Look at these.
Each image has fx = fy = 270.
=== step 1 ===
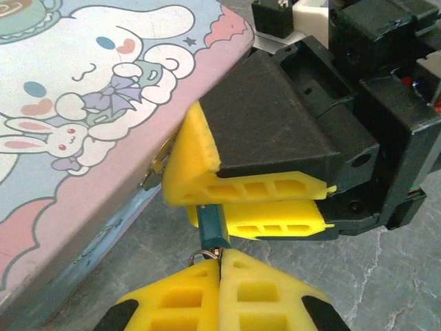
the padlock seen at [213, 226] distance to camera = 4 in
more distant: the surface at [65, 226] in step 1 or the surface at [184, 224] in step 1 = the surface at [184, 224] in step 1
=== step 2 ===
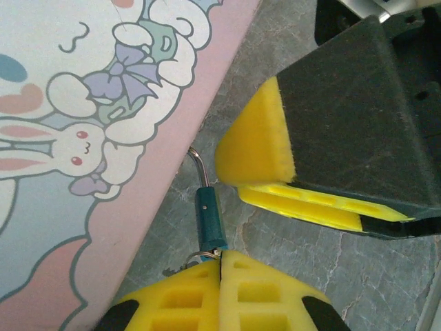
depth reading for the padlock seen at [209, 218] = 4 in
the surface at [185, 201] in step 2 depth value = 6 in
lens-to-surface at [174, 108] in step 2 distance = 3 in
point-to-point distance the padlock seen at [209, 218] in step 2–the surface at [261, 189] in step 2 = 1 in
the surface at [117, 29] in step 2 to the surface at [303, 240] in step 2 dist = 7 in
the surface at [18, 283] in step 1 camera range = 3 in
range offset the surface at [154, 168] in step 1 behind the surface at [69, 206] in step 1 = 1 in
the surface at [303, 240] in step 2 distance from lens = 7 in
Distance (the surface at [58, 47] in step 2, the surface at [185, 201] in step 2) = 4 in
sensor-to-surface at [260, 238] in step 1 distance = 5 in
